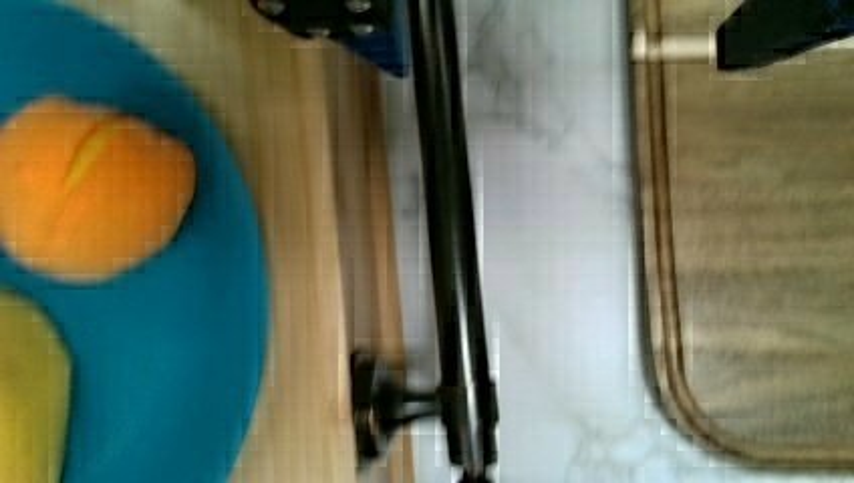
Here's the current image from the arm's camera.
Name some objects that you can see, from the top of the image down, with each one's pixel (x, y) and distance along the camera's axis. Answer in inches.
black cabinet handle: [430, 149], 10.6 in
brown wooden tray: [746, 182], 12.7 in
orange fruit: [89, 194], 7.1 in
blue plate: [168, 353], 9.0 in
yellow fruit: [35, 365], 8.6 in

